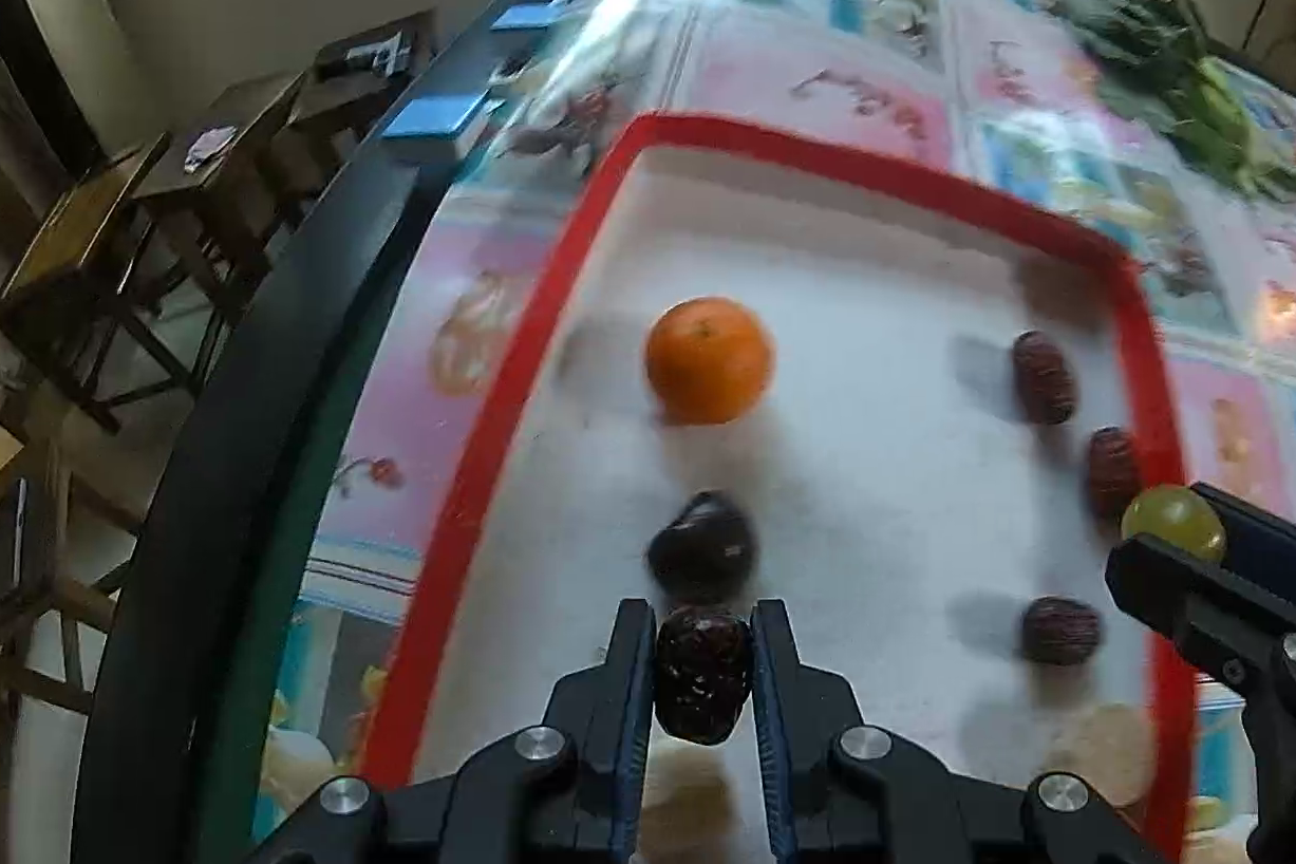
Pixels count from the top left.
With pixel rows counted downward from the top edge, which has the larger row number, the dark red date or the green grape located at (1172, 522)? Return JSON.
=> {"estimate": "the dark red date"}
Which sideways nudge to the dark red date is the risky one with the green grape located at (1172, 522) nearby, right or left from the camera's view? Return JSON.
=> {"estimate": "right"}
From the camera's viewpoint, would 'go left of the dark plum' be a good hint for finding the green grape located at (1172, 522)? Return JSON.
=> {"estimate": "no"}
